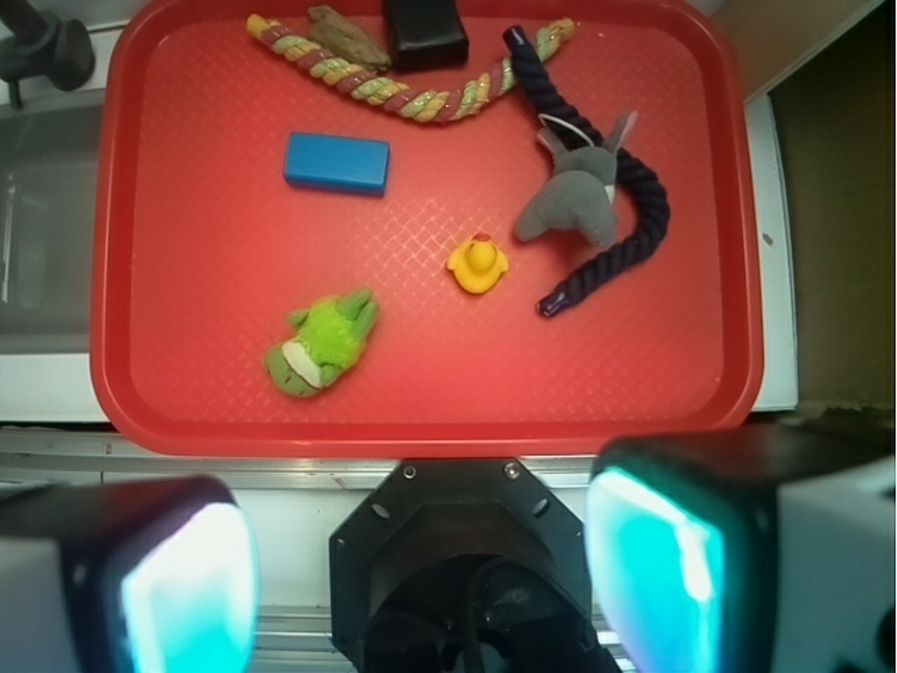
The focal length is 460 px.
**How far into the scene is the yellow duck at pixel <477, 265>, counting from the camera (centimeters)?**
26.4 centimeters.

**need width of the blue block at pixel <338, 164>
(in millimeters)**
32 millimeters.

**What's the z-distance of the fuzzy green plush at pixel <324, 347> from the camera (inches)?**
9.8 inches.

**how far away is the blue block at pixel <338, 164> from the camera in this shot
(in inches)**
10.7 inches.

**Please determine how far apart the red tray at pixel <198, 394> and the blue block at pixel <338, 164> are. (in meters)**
0.161 meters.

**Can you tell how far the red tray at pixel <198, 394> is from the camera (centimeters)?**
27.4 centimeters.

